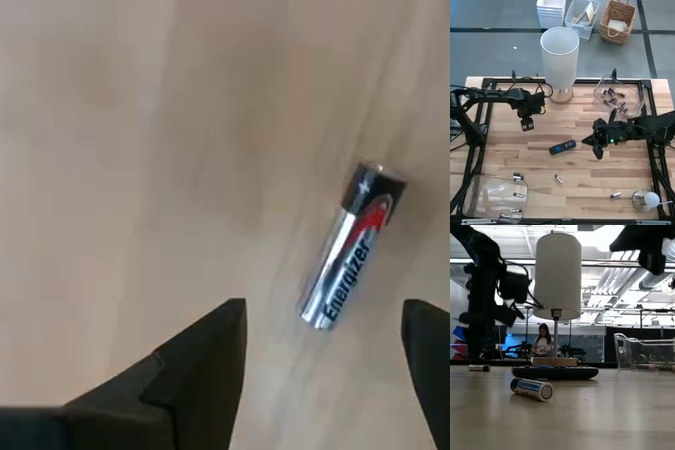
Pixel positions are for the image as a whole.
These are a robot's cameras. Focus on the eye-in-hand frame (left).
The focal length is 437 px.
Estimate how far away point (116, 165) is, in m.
0.132
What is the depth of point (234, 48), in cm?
11.8
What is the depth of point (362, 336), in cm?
15.0
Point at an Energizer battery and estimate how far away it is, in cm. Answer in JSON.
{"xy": [351, 246], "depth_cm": 12.5}
